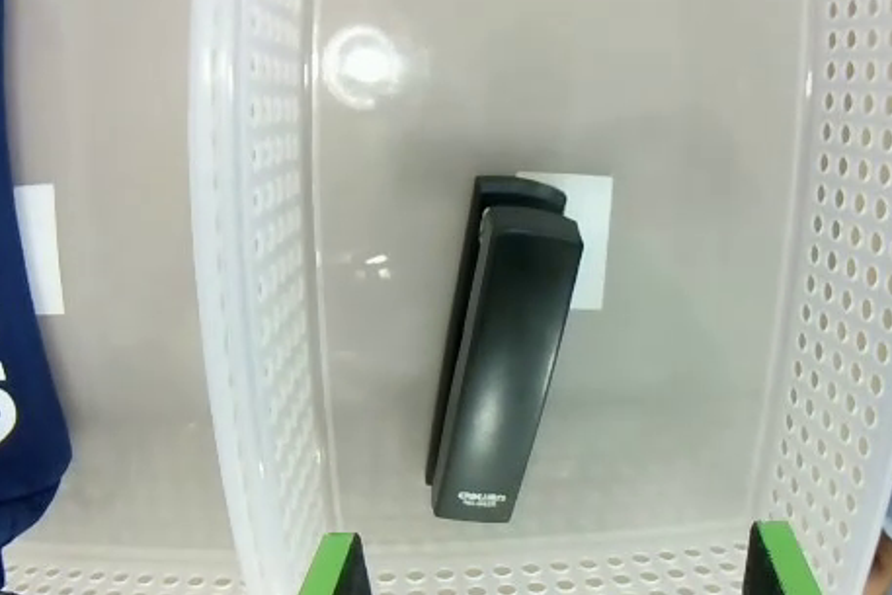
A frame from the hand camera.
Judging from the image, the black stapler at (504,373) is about 12 cm long.
